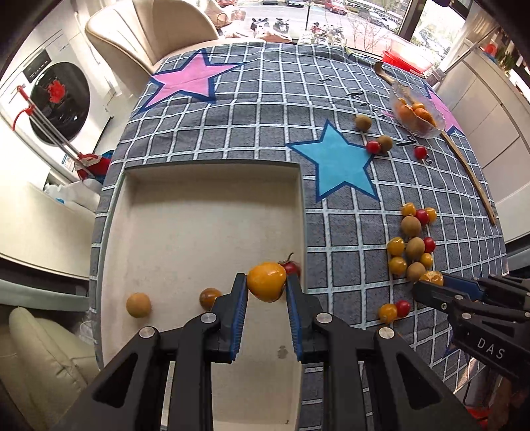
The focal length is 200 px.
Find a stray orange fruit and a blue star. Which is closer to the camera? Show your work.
Stray orange fruit: at (265, 278), depth: about 11.2 cm
Blue star: at (341, 162), depth: about 24.7 cm
Compare the depths: 11.2 < 24.7
Answer: stray orange fruit
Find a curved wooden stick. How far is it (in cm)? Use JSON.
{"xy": [378, 66], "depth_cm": 33.4}
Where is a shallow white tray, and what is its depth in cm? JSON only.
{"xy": [190, 225], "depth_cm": 21.3}
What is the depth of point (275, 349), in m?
0.18
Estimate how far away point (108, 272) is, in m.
0.17
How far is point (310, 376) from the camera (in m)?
0.17
